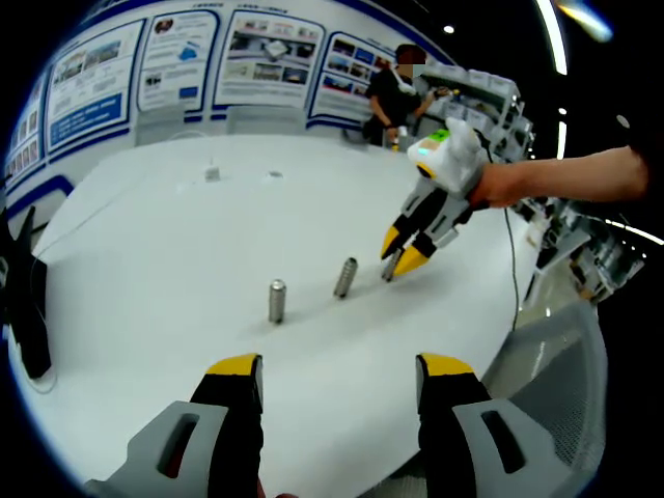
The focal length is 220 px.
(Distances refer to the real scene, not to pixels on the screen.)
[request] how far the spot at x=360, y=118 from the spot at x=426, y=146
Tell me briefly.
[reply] About 2625mm apart.
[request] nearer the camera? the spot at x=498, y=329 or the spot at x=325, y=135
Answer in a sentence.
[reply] Pretty sure it's the spot at x=498, y=329.
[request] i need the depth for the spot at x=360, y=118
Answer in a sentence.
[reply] I'd say 2311mm.
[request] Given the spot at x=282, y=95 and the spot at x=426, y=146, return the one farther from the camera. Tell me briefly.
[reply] Farther: the spot at x=282, y=95
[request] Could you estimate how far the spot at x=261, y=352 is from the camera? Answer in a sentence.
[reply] It's about 191mm away.
